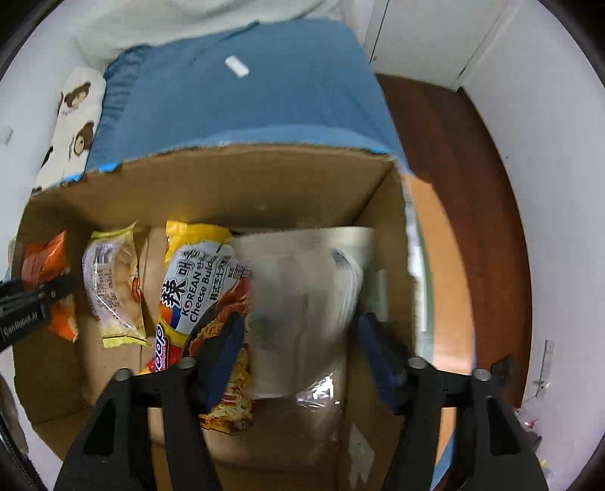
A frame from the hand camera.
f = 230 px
(1) If I'm looking through this camera, how far away is pixel (459, 228)?
Solution: 103.2 centimeters.
(2) If I'm looking through this camera, how far away is pixel (221, 303)?
Solution: 15.5 centimeters.
(3) If I'm looking through this camera, how far away is pixel (346, 425)?
Solution: 15.0 centimeters.
